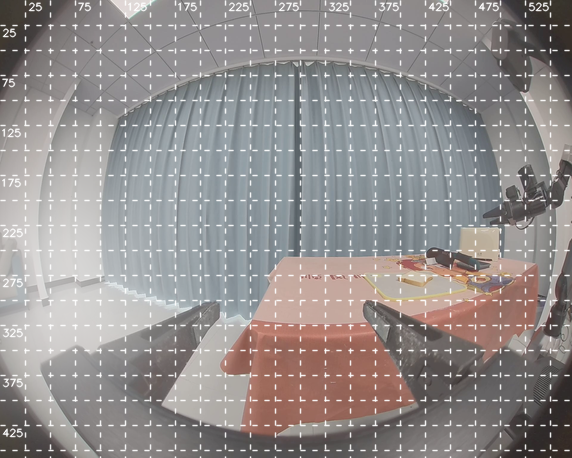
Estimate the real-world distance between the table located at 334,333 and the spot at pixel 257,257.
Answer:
Approximately 1.18 meters
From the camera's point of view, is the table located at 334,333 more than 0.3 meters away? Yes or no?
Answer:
No
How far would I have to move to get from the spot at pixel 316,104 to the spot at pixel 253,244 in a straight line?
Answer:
Approximately 1.48 meters
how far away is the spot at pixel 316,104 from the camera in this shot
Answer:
Approximately 1.26 meters
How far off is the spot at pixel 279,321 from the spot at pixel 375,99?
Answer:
Approximately 2.04 meters
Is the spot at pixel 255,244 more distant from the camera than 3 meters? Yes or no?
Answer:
No
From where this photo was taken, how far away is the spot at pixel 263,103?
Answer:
Approximately 1.31 meters
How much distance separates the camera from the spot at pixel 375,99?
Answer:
Approximately 1.20 meters
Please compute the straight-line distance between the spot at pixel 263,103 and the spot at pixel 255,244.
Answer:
Approximately 1.42 meters
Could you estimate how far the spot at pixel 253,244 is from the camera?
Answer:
Approximately 1.33 meters
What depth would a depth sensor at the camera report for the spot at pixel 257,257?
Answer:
Approximately 1.32 meters
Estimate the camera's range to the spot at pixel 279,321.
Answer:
Approximately 0.23 meters
